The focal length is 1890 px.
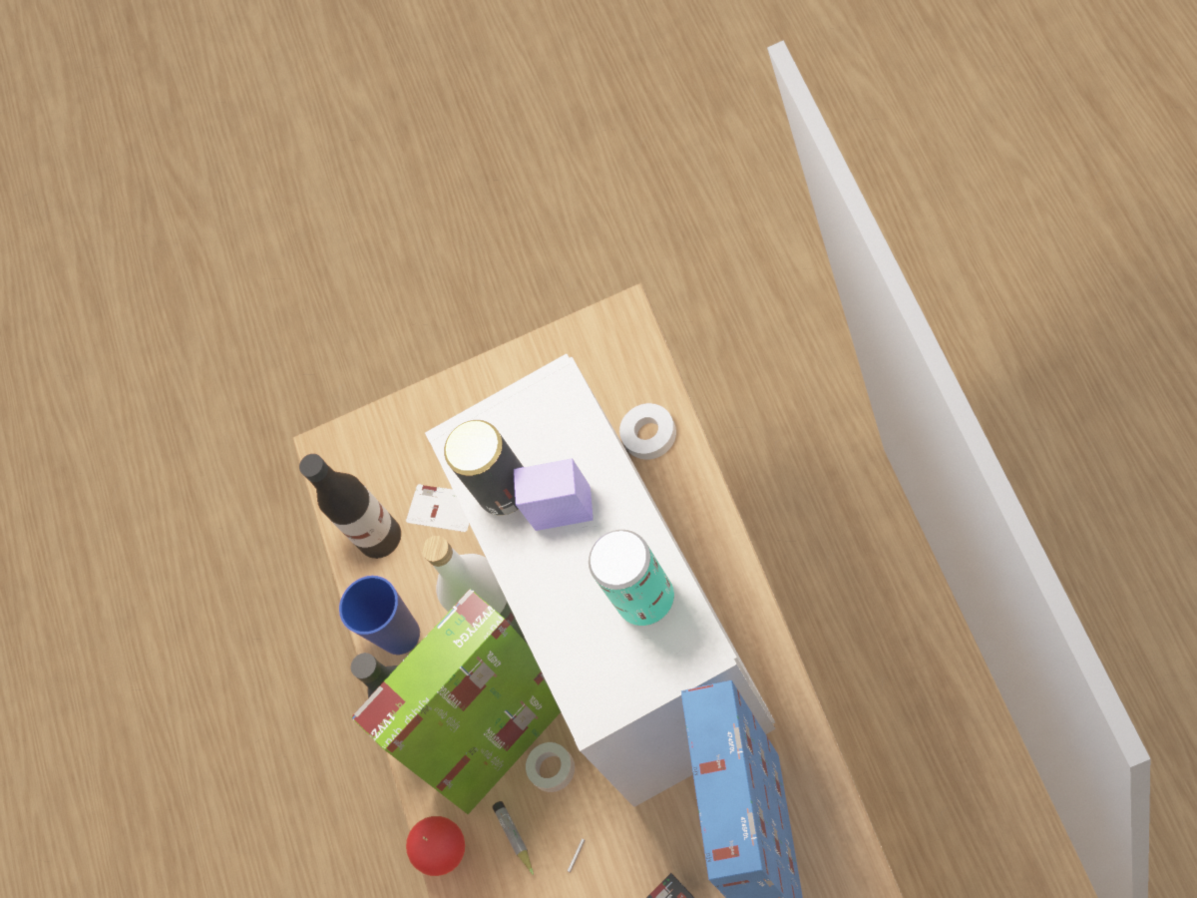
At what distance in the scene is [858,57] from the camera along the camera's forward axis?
139.44 inches

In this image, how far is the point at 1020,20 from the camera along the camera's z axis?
3.484 metres

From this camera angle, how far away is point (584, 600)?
81.44 inches

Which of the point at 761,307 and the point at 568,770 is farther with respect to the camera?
the point at 761,307

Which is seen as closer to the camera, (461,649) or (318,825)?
(461,649)

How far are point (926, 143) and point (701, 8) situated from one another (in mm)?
557

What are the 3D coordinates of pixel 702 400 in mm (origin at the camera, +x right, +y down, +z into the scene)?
(183, -85, 3325)

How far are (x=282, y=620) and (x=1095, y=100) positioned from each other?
1718mm

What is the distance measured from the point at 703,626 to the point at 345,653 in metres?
1.402

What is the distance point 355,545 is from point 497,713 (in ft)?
1.198

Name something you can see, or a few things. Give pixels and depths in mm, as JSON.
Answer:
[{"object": "cup", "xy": [375, 611], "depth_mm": 2358}]

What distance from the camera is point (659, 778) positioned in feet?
7.125

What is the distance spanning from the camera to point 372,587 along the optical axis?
2.317m

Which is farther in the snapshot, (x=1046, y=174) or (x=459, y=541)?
(x=1046, y=174)

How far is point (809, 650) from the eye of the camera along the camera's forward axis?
3086 mm

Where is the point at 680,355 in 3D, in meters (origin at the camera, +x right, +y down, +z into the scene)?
(0.147, -0.166, 3.374)

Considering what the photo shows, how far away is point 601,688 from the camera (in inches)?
79.55

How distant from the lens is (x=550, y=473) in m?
2.057
